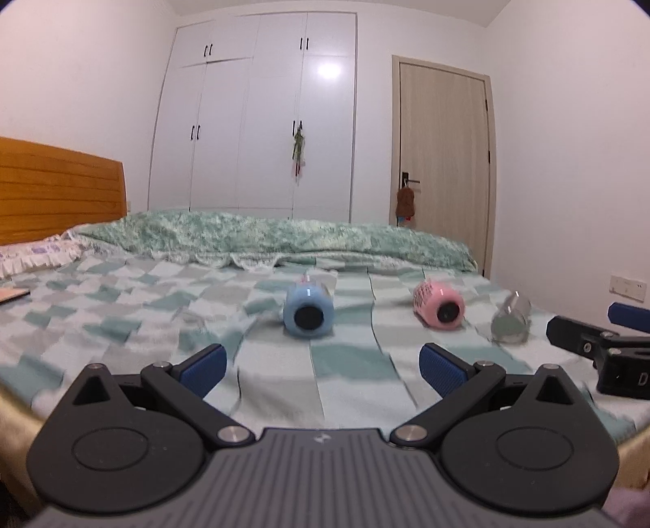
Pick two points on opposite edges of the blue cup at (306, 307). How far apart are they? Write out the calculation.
True span ~ 7.6 cm
Opposite edges: (284, 307), (333, 307)
Span in the image = 333 - 284 = 49 px
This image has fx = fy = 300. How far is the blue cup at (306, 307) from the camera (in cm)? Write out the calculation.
Distance = focal length * true span / span in the image = 300 * 7.6 / 49 = 46.5 cm
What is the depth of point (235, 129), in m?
2.147
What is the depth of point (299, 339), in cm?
44.5
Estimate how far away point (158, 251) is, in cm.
104.8
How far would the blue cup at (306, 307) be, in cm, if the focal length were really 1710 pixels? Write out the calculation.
Distance = focal length * true span / span in the image = 1710 * 7.6 / 49 = 265.2 cm
